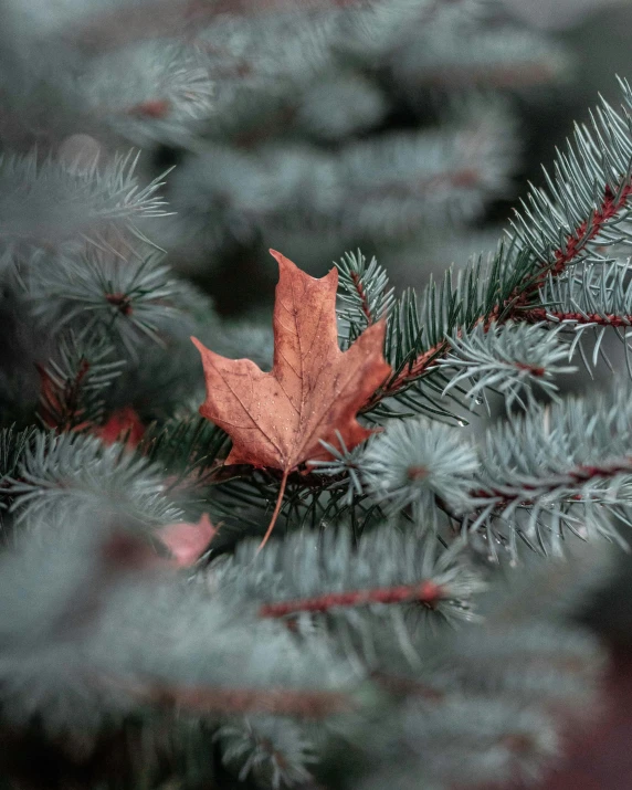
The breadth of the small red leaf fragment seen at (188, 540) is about 0.019 m.
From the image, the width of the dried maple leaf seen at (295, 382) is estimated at 0.082 m.
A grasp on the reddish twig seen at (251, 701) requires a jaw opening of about 0.007 m.
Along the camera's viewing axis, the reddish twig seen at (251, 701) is 0.276 m out.
